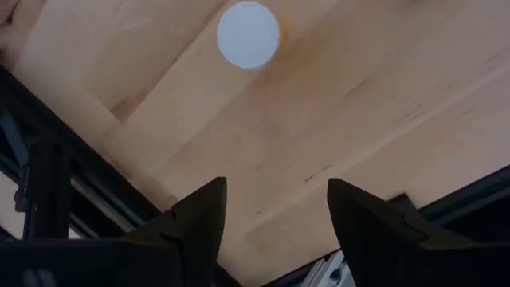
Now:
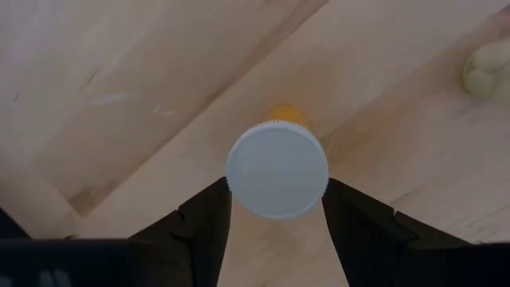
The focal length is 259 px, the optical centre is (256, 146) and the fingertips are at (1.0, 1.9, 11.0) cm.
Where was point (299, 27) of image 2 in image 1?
out of view
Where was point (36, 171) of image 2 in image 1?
[85, 89]
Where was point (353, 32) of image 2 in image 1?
out of view
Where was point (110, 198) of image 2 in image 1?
[140, 108]
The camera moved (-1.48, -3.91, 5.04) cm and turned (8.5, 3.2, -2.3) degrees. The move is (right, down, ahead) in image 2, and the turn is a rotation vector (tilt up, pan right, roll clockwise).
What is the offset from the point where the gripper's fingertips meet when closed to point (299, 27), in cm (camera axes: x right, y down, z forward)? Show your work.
Match in image 1: out of view, so can't triangulate
Depth by eye ≈ 12.6 cm
Right of the camera = (x − centre x) × depth ÷ focal length = (299 − 256) × 12.6 ÷ 259 = 2.1 cm
Down from the camera = (y − centre y) × depth ÷ focal length = (27 − 146) × 12.6 ÷ 259 = -5.8 cm
From the fingertips = (right, down, depth) − fingertips = (2.1, -5.8, 12.6) − (1.0, 1.9, 11.0) = (1.1, -7.7, 1.6) cm
Between the fingers? no
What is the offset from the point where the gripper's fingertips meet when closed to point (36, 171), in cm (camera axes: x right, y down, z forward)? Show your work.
Match in image 1: (85, 89)
Lens distortion: small
With the camera's turn undone = (85, 89) rotated by (-8.5, -3.2, 2.3) degrees = (70, 120)
Parallax in y = 120 − 171 = -51 px
Pixels from centre = 120 − 146 = -26 px
Depth = (focal length × move down − pixels from centre × move ahead) ÷ parallax = (259 × (-3.91) − (-26) × 5.04) ÷ (-51) = (-1012.69 − (-131.04)) ÷ (-51) = -881.65 ÷ (-51) = 17.3 cm
Right of the camera ≈ -15.0 cm
Down from the camera ≈ 1.7 cm
From the fingertips = (right, down, depth) − fingertips = (-15.0, 1.7, 17.3) − (1.0, 1.9, 11.0) = (-16.0, -0.2, 6.3) cm
Between the fingers? no
